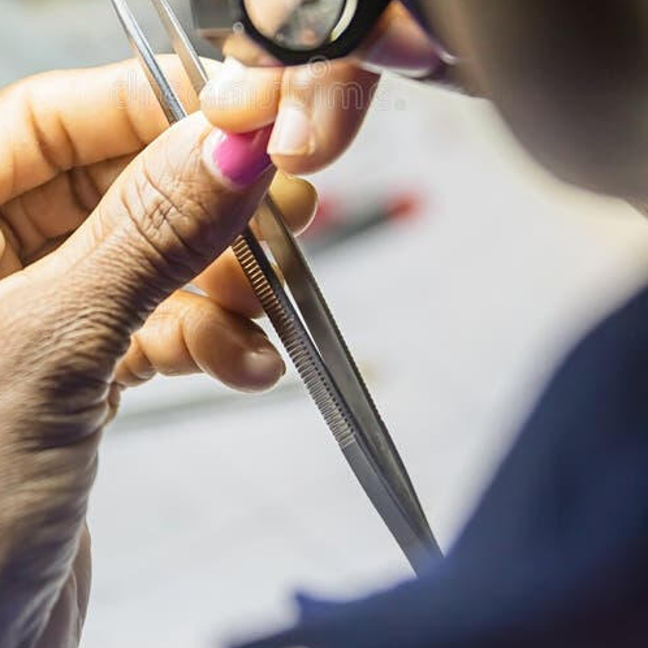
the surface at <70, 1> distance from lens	53 cm
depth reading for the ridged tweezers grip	37 cm
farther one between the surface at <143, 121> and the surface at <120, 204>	the surface at <143, 121>
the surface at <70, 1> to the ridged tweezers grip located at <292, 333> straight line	19 cm
